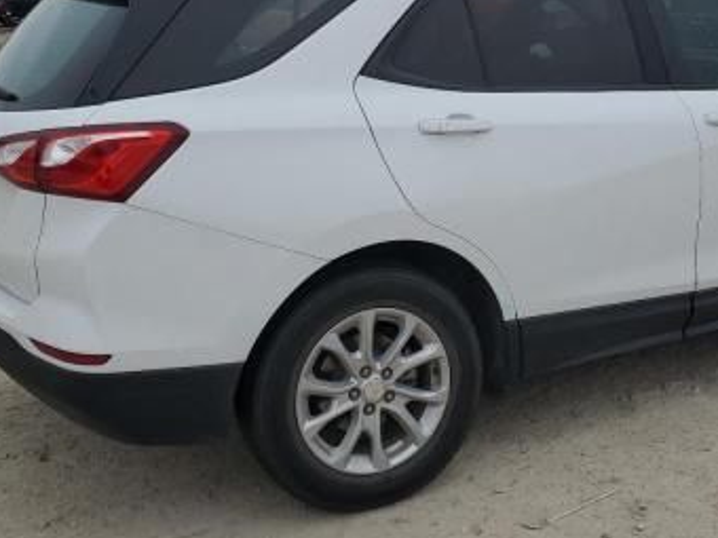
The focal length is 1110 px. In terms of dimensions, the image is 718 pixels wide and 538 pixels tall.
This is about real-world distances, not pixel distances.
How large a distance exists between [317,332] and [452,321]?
18.0 inches

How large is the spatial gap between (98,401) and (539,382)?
1971mm

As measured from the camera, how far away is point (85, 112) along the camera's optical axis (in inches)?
120

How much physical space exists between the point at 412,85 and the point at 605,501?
145cm

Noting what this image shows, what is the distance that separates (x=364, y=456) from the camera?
137 inches

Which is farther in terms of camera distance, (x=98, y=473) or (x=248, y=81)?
(x=98, y=473)

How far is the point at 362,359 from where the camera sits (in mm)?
3381

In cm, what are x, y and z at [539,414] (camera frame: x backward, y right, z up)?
(-421, 68, -55)

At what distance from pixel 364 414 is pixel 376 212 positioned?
2.07 ft

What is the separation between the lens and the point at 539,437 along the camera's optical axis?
4.01 meters

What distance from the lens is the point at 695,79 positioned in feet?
12.7

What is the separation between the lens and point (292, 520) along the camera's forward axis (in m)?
3.54

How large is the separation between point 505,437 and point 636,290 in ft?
2.36

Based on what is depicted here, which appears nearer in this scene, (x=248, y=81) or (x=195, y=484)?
(x=248, y=81)

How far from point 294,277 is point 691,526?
142 centimetres

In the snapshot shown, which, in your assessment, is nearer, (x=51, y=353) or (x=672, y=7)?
(x=51, y=353)

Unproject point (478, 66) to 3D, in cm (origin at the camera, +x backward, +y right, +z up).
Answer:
(-348, 38, 64)

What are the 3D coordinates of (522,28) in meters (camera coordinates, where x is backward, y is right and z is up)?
(-3.60, 0.54, 0.80)

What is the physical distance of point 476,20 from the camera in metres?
3.53

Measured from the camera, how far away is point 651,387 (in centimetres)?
439

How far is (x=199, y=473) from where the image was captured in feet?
12.8
